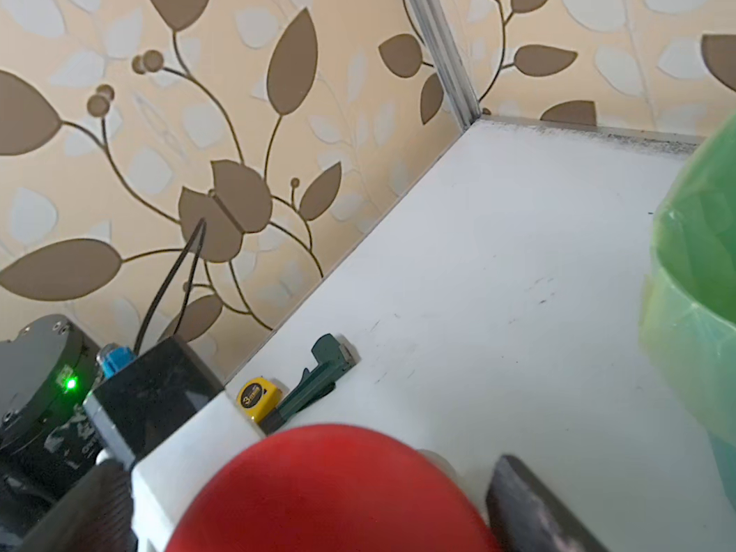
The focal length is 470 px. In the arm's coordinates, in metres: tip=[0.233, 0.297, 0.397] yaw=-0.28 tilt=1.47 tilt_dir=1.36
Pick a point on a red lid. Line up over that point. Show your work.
Red lid: pixel (330, 541)
Where the gripper would land: below the image
Error right in the image ≈ 0.010 m
Error up in the image ≈ -0.015 m (as if seen from straight overhead; perspective puts the point's pixel above the landing spot)
Image right, in the arm's axes = (cos(yaw), sin(yaw)) = (cos(-0.28), sin(-0.28)) = (0.961, -0.276)
Image up, in the arm's axes = (-sin(yaw), cos(yaw)) = (0.276, 0.961)
Move = error right · image right + error up · image up = 0.010 · (0.961, -0.276) + (-0.015) · (0.276, 0.961) = (0.005, -0.017) m
Goal = tip + move = (0.233, 0.297) + (0.005, -0.017) = (0.238, 0.280) m
Distance to move = √(0.005² + (-0.017)²) = 0.018 m
Lined up before the move (within 0.02 m)? 0.018 < 0.02, so yes
